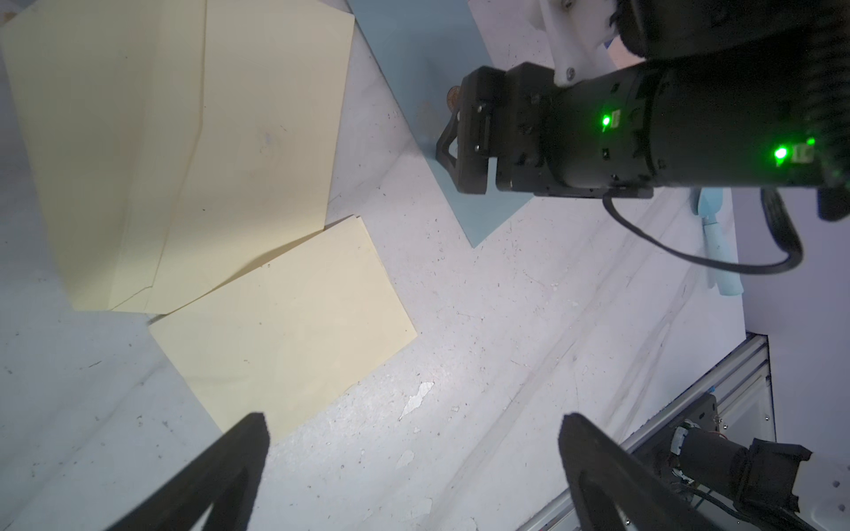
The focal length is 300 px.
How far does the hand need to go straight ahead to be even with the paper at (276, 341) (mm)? In the gripper's forward direction, the gap from the tips to the paper at (276, 341) measures 100 mm.
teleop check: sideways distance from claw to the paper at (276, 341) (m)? Lining my fingers up with the paper at (276, 341) takes a sideways move of 0.099 m to the left.
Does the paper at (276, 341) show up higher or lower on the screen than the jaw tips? In the picture, the paper at (276, 341) appears higher than the jaw tips.
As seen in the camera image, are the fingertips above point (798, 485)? Yes.
